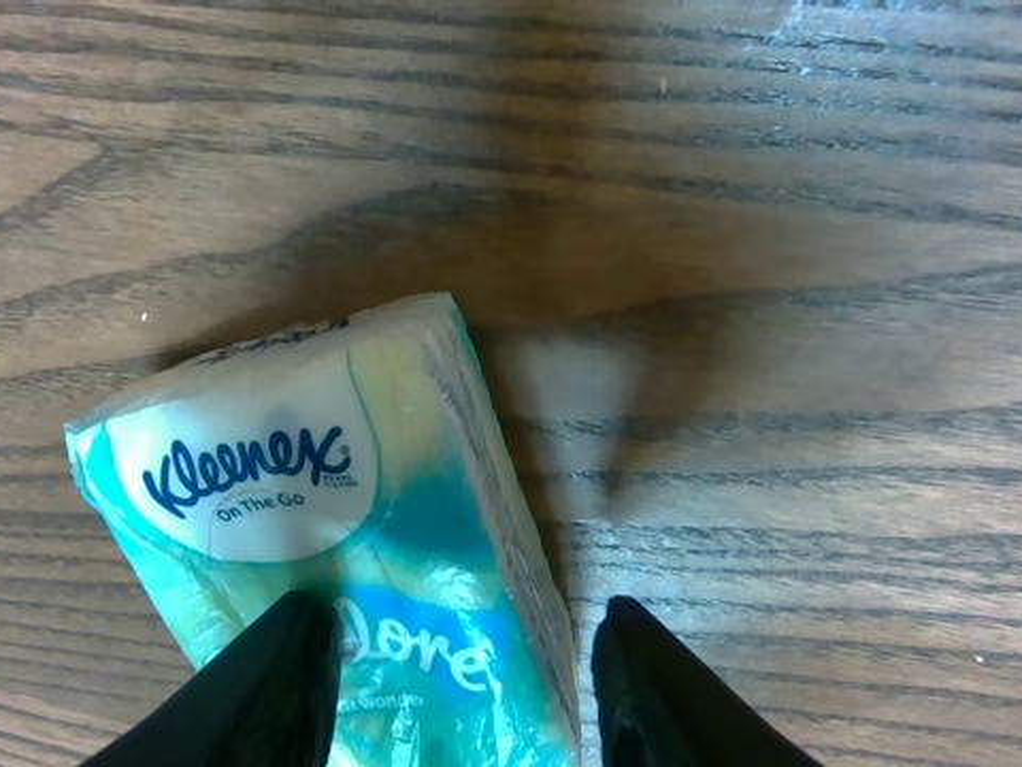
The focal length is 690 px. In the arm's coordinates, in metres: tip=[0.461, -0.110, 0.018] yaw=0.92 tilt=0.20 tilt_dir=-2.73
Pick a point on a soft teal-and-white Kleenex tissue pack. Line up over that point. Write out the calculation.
Soft teal-and-white Kleenex tissue pack: at (303, 491)
Spot straight below the gripper: (445, 629)
Offset right in the image ≈ -0.016 m
Offset up in the image ≈ 0.023 m
Image right, in the arm's axes = (cos(yaw), sin(yaw)) = (cos(0.92), sin(0.92)) = (0.606, 0.796)
Image up, in the arm's axes = (-sin(yaw), cos(yaw)) = (-0.796, 0.606)
Move = offset right × image right + offset up × image up = -0.016 × (0.606, 0.796) + 0.023 × (-0.796, 0.606) = (-0.028, 0.001) m
Goal = tip + move = (0.461, -0.110) + (-0.028, 0.001) = (0.433, -0.109) m
Distance to move = √((-0.028)² + 0.001²) = 0.028 m
Lined up before the move (within 0.02 m)? 0.028 ≥ 0.02, so no
